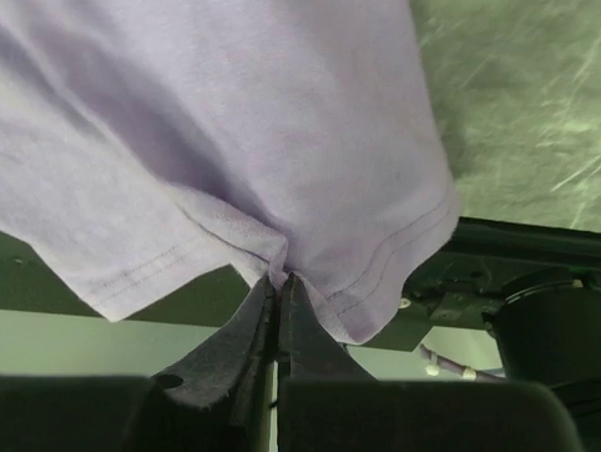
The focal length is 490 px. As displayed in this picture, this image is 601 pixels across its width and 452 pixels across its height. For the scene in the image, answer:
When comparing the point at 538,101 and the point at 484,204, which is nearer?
the point at 538,101

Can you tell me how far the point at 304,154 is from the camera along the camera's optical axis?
173 millimetres

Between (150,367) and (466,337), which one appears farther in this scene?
(150,367)

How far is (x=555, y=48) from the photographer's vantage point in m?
0.173

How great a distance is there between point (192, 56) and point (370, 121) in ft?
0.213

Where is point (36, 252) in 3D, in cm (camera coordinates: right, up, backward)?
(-13.2, -1.3, -24.4)

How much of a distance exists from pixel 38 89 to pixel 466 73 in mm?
157

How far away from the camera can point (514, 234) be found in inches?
9.74

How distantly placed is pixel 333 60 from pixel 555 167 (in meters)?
0.119

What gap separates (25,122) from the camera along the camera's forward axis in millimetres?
189

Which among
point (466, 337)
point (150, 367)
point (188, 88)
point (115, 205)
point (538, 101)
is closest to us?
point (188, 88)

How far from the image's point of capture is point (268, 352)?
0.313 ft

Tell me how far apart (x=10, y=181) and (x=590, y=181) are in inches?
10.14

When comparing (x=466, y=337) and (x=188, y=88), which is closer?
(x=188, y=88)

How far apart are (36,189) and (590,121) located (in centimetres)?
23.6

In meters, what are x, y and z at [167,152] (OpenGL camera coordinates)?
(-0.050, 0.027, -0.184)

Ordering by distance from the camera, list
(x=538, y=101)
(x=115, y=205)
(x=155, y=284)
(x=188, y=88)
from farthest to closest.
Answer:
1. (x=155, y=284)
2. (x=115, y=205)
3. (x=538, y=101)
4. (x=188, y=88)

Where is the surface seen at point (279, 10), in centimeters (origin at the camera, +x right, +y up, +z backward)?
(-0.6, 6.5, -14.8)

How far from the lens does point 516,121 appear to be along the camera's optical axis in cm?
19.7

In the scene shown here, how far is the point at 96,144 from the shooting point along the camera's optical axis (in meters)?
0.194

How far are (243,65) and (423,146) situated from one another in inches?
2.94

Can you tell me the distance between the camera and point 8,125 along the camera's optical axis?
191mm

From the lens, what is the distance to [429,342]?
0.332m
